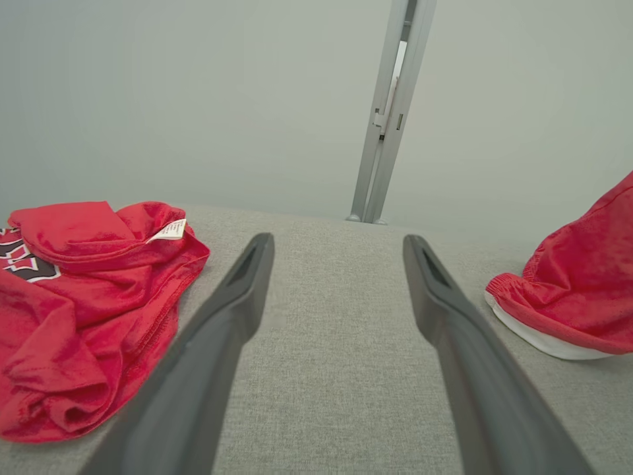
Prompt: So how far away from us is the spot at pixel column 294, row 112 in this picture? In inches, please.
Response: 27.4 in

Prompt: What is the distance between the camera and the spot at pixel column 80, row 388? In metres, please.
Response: 0.196 m

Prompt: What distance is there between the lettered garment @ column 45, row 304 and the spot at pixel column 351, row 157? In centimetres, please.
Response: 63.5 cm

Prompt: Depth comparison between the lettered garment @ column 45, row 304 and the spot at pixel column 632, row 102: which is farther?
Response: the spot at pixel column 632, row 102

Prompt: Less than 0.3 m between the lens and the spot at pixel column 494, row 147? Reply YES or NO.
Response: NO

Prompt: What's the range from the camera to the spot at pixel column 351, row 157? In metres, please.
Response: 0.749 m

